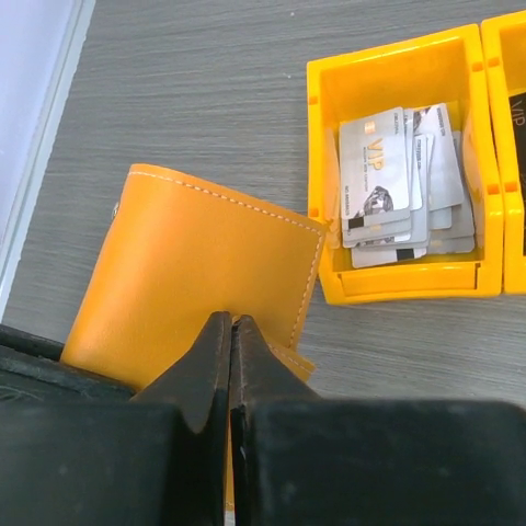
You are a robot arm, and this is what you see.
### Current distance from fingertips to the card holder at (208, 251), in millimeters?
25 mm

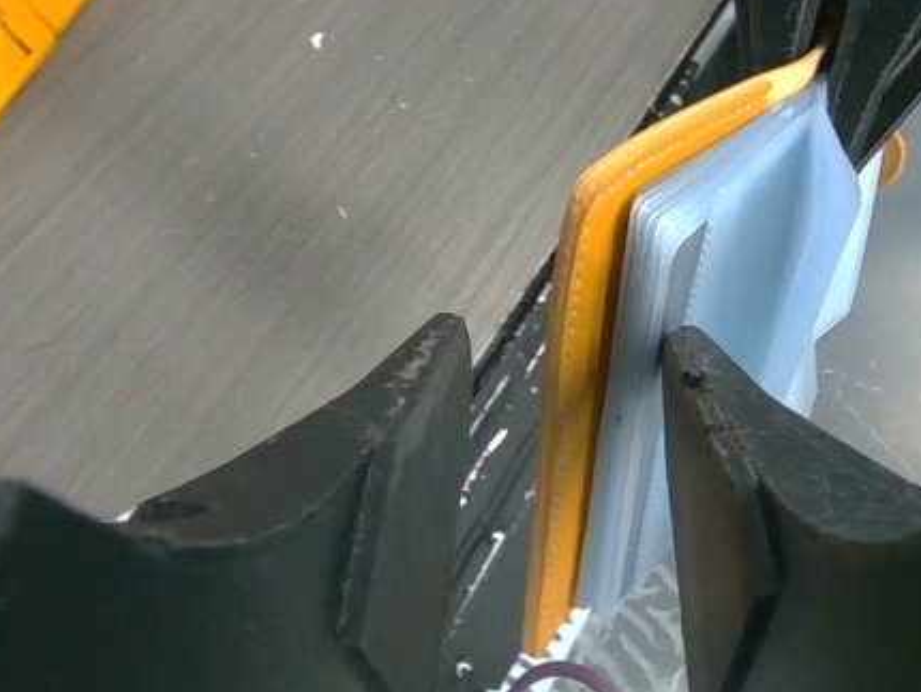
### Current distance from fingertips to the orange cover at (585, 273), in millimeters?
18 mm

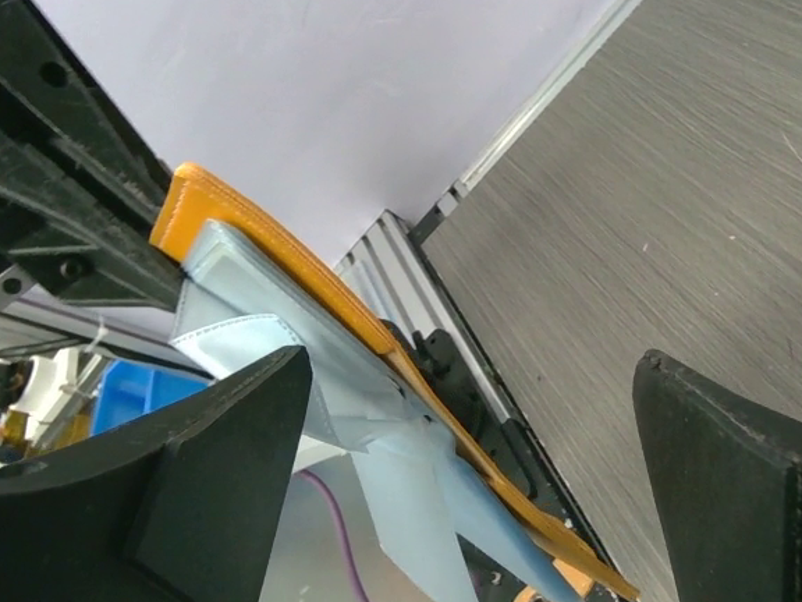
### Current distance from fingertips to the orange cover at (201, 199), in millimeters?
83 mm

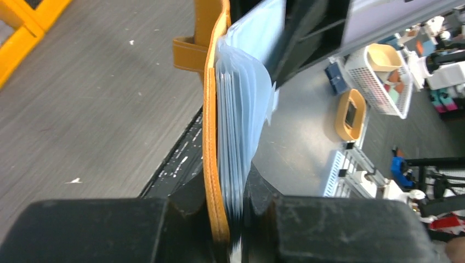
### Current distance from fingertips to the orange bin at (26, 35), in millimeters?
393 mm

